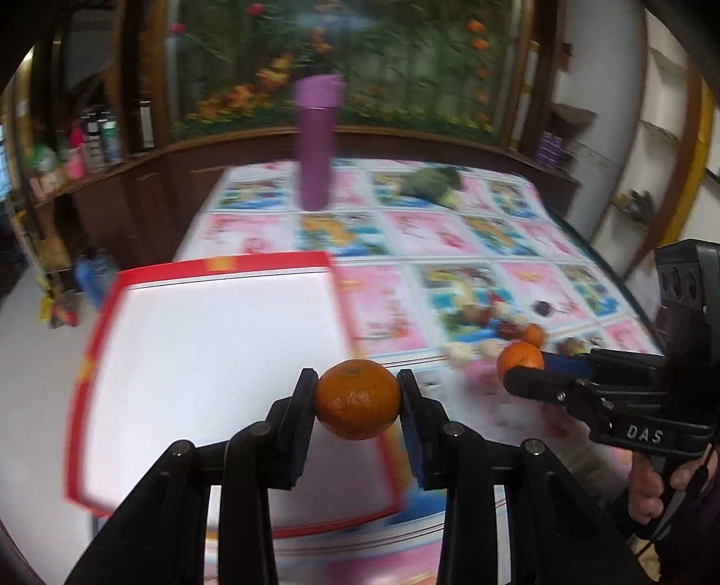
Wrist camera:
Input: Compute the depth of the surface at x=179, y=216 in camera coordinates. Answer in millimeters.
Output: That's 1198 millimeters.
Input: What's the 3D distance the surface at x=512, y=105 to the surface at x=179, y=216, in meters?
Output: About 1.878 meters apart.
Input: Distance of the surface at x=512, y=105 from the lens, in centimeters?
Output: Roughly 102.5 centimeters.
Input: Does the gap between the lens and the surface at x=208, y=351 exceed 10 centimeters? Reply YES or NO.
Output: YES
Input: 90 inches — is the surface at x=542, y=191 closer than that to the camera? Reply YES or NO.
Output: YES
